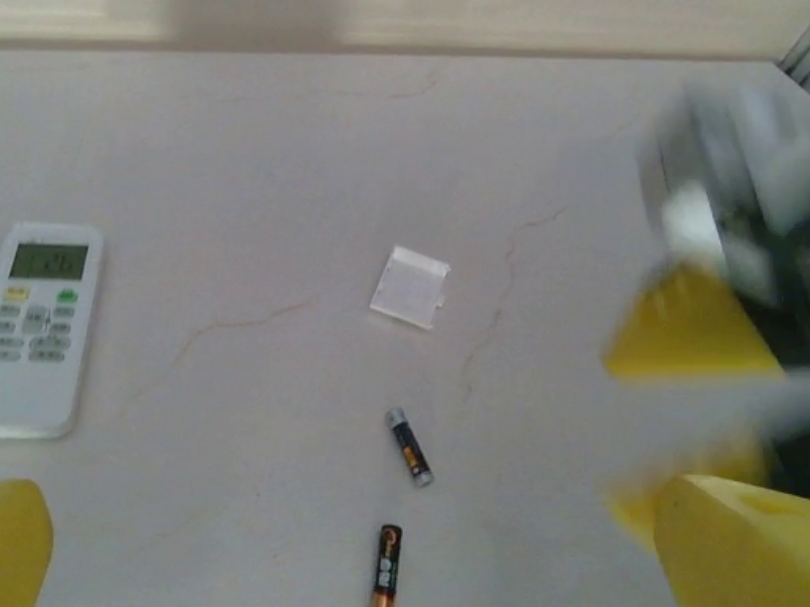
**Question:** Sliding the white rectangular plastic remote straight sideways out of the frame, which way is the shorter trip, left or right? Answer in JSON.
**Answer:** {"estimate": "left"}

**Question:** If this photo were printed as a transparency, would the white rectangular plastic remote appear on the right or left when viewed face-down? Answer in JSON.
**Answer:** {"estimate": "right"}

